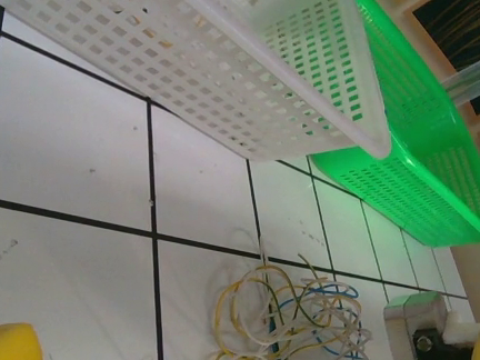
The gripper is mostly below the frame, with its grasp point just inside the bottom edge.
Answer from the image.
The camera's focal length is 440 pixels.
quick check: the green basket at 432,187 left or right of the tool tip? right
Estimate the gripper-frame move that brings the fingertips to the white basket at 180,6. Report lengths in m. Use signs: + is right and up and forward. (-0.035, 0.057, 0.159)
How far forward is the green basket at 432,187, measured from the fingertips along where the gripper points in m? 0.308
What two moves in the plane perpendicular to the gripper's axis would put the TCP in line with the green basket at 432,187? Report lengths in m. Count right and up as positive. (0.173, -0.115)
